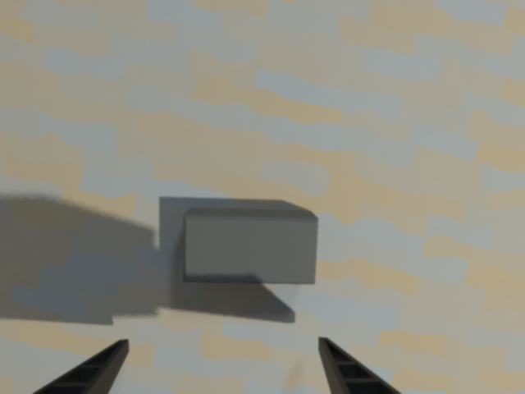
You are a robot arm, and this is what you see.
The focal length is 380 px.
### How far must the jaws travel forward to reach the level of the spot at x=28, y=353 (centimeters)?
1.8

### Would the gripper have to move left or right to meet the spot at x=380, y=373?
right

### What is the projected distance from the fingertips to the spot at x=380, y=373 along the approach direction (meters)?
0.018

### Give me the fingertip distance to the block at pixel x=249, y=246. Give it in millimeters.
45

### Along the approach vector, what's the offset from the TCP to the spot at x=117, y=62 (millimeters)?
17

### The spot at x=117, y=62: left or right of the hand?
left

